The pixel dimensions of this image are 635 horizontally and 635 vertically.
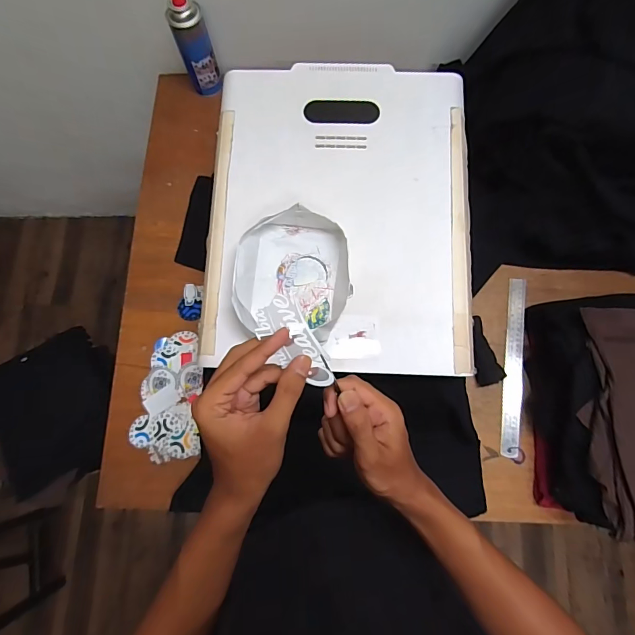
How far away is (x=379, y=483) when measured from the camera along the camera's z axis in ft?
1.128

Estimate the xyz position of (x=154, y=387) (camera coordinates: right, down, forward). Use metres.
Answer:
(-0.298, 0.127, 0.713)

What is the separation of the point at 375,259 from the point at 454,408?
11.14 inches

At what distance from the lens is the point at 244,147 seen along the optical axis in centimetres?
63.1

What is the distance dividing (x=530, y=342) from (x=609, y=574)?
3.939 ft

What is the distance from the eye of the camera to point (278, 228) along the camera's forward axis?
23.48 inches

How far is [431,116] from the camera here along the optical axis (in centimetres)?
63.1

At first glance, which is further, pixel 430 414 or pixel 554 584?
pixel 554 584

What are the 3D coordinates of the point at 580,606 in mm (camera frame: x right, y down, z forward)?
(872, 959, 1299)

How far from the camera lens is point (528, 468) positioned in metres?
0.677

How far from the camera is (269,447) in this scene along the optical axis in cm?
31.4

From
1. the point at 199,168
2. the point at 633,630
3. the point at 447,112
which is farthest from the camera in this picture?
the point at 633,630

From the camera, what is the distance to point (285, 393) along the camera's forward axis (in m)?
0.317

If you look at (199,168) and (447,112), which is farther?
(199,168)

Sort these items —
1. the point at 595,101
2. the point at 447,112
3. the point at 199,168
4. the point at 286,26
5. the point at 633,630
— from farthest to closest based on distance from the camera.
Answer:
the point at 633,630, the point at 199,168, the point at 286,26, the point at 447,112, the point at 595,101

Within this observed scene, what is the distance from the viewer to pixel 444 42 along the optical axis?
0.731 metres

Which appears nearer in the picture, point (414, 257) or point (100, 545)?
point (414, 257)

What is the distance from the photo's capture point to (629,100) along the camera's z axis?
19.80 inches

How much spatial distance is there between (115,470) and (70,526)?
975mm

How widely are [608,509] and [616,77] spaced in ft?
1.897

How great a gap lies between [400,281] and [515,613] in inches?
15.81

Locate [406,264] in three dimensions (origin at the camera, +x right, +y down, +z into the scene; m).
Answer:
(0.135, -0.080, 0.593)

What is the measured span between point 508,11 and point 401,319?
59.4 centimetres
